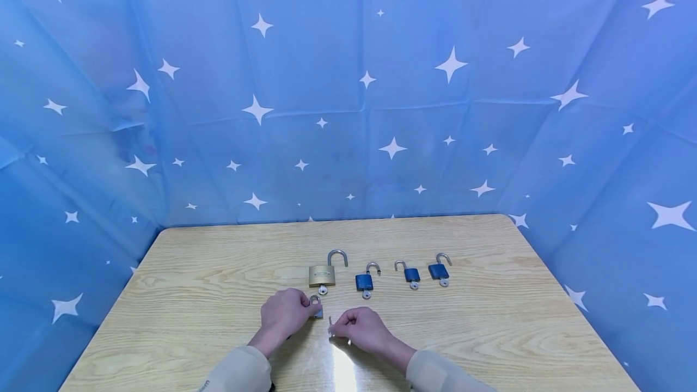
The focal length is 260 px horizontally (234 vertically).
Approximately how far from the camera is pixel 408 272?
0.601 meters

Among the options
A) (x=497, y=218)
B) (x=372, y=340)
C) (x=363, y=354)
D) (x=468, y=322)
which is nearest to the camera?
(x=372, y=340)

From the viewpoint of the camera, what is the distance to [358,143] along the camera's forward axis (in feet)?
1.873

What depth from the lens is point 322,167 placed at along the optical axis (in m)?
0.611

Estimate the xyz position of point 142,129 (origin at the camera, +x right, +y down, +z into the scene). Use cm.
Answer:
(-42.2, -15.6, 54.5)

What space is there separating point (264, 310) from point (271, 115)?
1.348 ft

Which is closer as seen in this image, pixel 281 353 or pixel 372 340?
pixel 372 340

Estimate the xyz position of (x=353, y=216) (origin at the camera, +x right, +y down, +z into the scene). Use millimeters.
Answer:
(35, 66, 736)

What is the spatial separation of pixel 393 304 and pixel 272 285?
274 millimetres

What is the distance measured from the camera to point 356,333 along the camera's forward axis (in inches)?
16.73

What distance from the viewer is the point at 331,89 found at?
486mm

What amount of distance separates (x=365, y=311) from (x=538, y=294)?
1.309ft

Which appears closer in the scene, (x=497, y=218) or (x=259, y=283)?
(x=259, y=283)

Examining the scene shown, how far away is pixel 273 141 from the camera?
0.557 meters

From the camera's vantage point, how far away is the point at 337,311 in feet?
1.749

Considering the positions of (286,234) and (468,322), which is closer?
(468,322)

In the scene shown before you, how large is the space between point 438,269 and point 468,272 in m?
0.068

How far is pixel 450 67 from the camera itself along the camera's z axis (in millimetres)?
473

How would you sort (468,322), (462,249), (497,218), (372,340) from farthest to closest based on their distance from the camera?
(497,218) > (462,249) > (468,322) > (372,340)

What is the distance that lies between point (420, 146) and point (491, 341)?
1.503 ft

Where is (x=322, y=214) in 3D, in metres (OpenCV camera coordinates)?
(-0.053, 0.060, 0.726)

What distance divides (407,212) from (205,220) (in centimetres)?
56.7

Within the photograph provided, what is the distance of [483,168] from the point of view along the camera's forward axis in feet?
2.104
